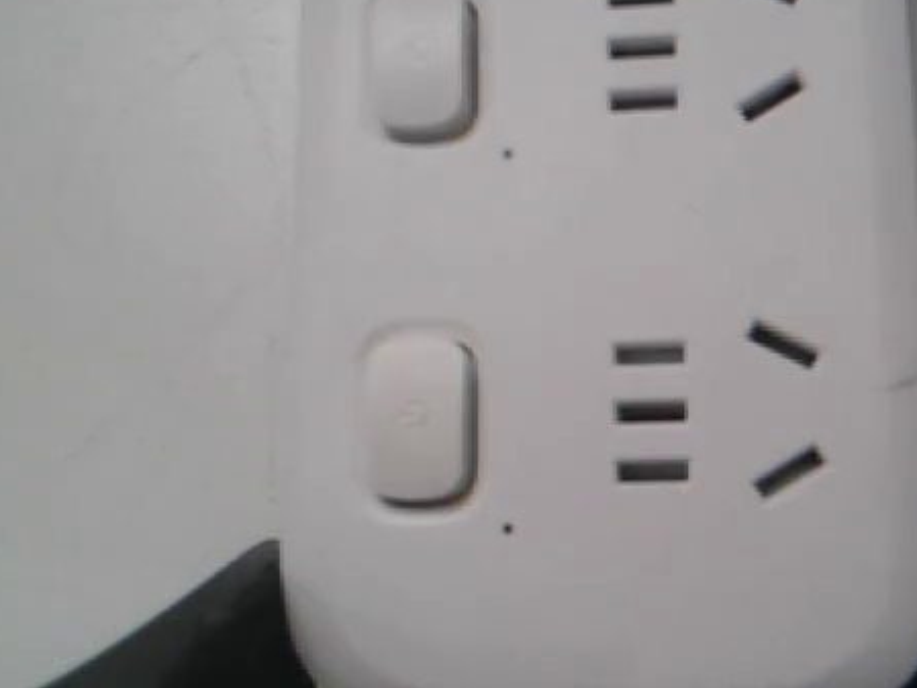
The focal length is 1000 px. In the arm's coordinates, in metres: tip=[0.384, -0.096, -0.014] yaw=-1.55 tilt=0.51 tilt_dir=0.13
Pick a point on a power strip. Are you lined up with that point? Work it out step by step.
Power strip: pixel (609, 437)
Spot straight below the gripper: (616, 651)
Error right in the picture ≈ 0.000 m
Error up in the picture ≈ 0.023 m
Picture right, in the arm's axes = (cos(yaw), sin(yaw)) = (cos(-1.55), sin(-1.55)) = (0.021, -1.000)
Picture up, in the arm's axes = (-sin(yaw), cos(yaw)) = (1.000, 0.021)
Move = error right × picture right + error up × picture up = 0.000 × (0.021, -1.000) + 0.023 × (1.000, 0.021) = (0.023, 0.000) m
Goal = tip + move = (0.384, -0.096) + (0.023, 0.000) = (0.407, -0.096) m
Length of the move = √(0.023² + 0.000²) = 0.023 m
Lined up (within 0.02 m)? 0.023 ≥ 0.02, so no
